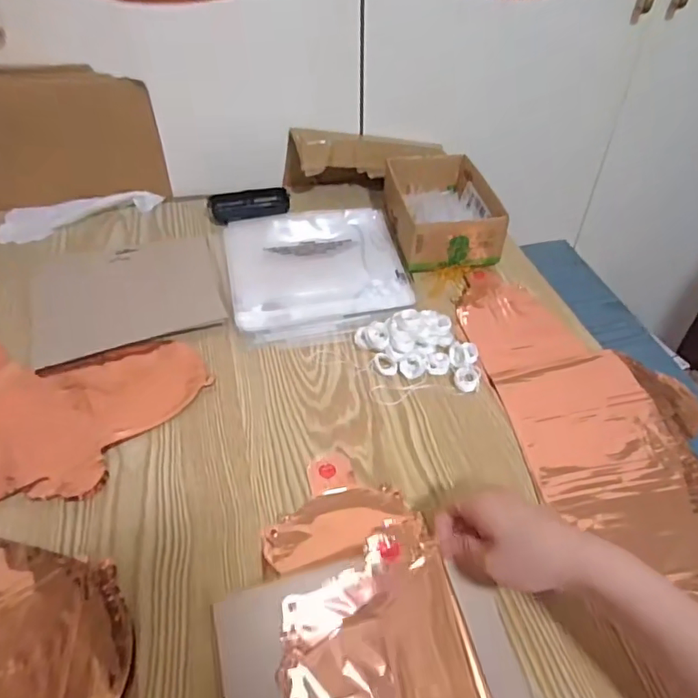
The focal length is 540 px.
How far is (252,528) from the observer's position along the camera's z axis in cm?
45.2

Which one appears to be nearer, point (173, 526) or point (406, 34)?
point (173, 526)

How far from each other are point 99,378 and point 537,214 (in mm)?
862

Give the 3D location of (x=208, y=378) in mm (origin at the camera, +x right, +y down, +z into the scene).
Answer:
(-140, 29, 557)

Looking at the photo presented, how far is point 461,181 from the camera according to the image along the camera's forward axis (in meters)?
0.787

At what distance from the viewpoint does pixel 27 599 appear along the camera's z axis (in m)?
0.414

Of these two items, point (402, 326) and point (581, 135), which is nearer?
point (402, 326)

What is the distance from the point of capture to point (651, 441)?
499 mm

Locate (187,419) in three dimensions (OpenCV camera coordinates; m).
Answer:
(-0.152, 0.066, 0.529)

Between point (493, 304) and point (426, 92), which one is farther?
point (426, 92)

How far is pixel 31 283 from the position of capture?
0.663 m

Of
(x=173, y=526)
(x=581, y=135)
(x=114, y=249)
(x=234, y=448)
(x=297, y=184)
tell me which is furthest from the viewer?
(x=581, y=135)

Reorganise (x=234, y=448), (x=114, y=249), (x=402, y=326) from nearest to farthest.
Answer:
(x=234, y=448) < (x=402, y=326) < (x=114, y=249)

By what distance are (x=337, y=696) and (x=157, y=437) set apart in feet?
0.892

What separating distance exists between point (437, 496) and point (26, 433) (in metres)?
0.373

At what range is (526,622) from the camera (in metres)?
0.393

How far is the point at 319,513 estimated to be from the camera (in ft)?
1.499

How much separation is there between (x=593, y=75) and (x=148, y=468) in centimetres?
92.3

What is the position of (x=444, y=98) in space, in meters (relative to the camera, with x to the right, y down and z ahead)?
(0.178, -0.464, 0.975)

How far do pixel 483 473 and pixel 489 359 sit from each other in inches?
5.66

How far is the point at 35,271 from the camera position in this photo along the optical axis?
68.0 cm

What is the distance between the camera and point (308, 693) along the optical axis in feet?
1.164

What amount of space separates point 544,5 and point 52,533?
996mm
